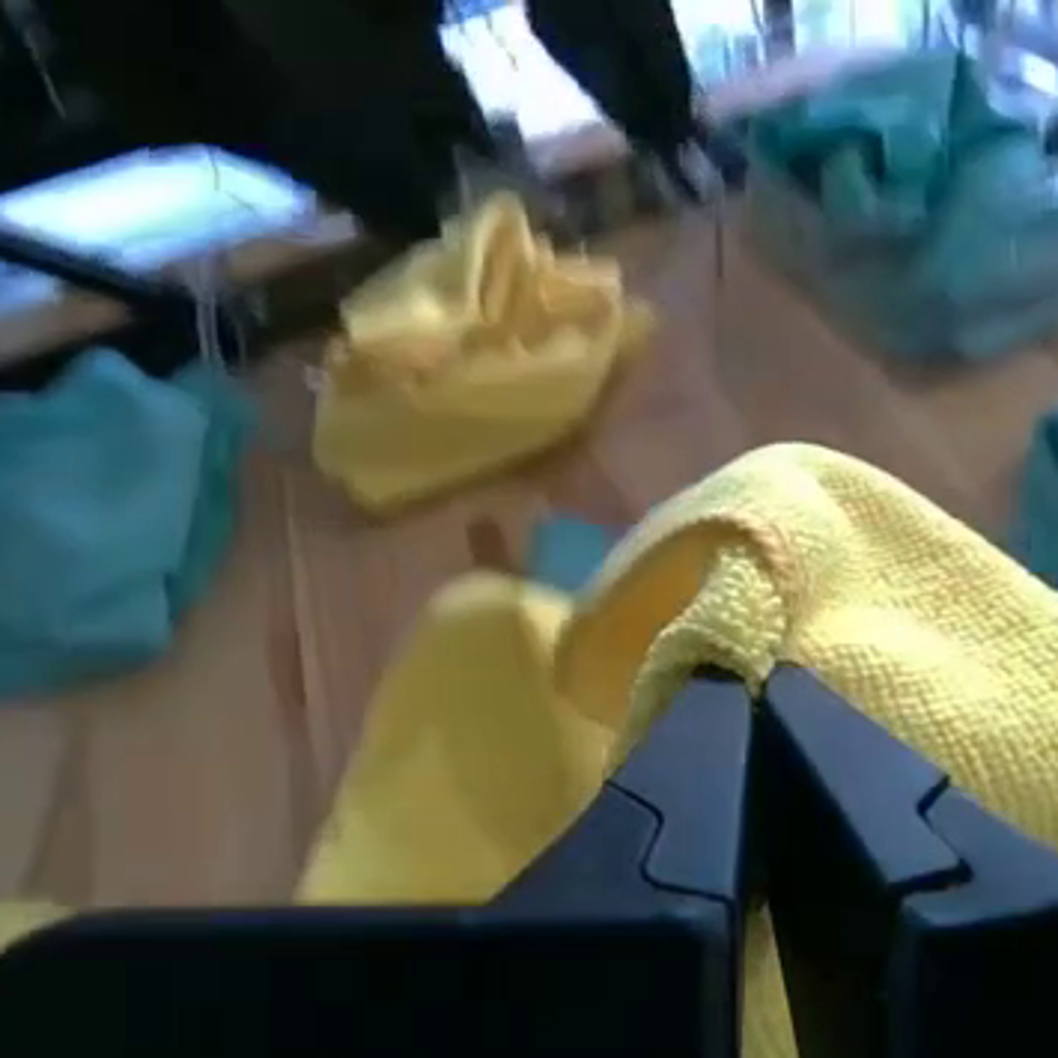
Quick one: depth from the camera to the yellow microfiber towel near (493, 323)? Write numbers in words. Forty-eight centimetres.
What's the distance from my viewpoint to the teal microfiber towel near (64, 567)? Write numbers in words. Forty-four centimetres.
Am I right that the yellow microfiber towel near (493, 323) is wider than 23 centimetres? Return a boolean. False
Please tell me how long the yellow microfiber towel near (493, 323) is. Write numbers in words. Nineteen centimetres.
